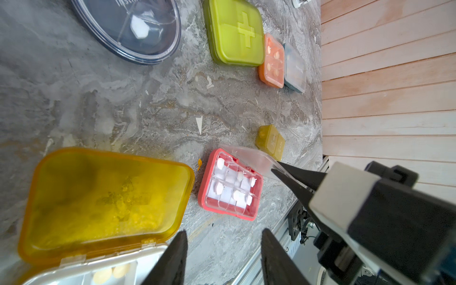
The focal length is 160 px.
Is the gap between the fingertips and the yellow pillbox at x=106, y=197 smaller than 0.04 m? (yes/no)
No

